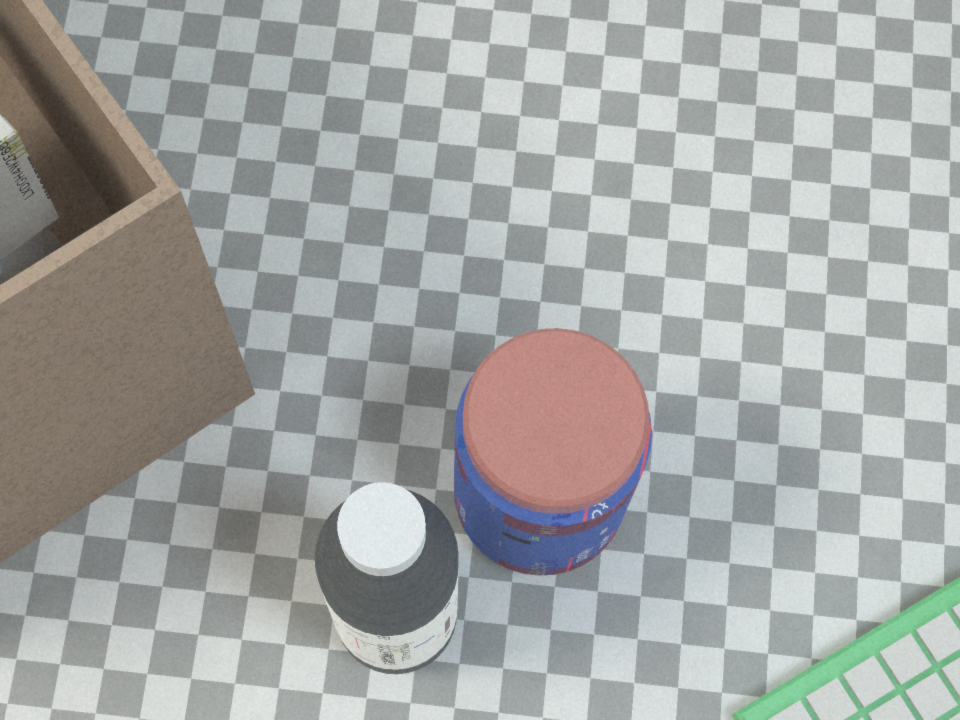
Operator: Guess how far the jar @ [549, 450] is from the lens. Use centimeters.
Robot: 61.4cm
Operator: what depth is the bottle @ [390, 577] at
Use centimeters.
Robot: 57.1cm
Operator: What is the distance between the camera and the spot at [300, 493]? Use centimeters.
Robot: 73.1cm
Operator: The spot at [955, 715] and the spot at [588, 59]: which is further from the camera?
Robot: the spot at [588, 59]
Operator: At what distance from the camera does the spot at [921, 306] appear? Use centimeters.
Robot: 76.6cm
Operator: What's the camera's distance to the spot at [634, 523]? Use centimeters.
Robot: 73.0cm
